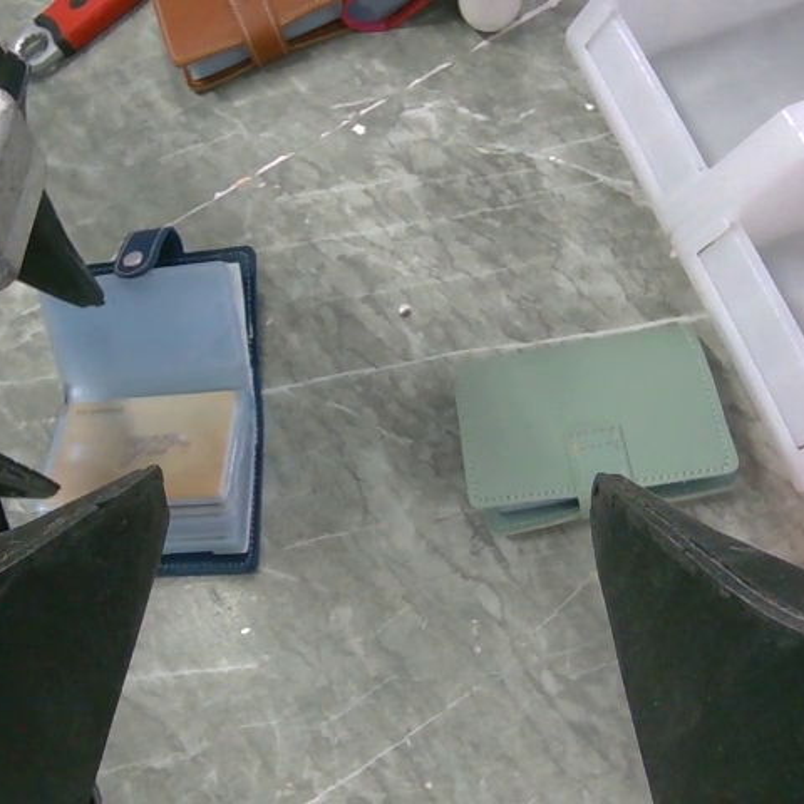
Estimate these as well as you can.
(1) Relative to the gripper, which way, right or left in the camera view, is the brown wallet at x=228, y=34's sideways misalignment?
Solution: Left.
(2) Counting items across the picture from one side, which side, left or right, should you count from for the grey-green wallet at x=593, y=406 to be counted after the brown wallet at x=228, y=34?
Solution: Left.
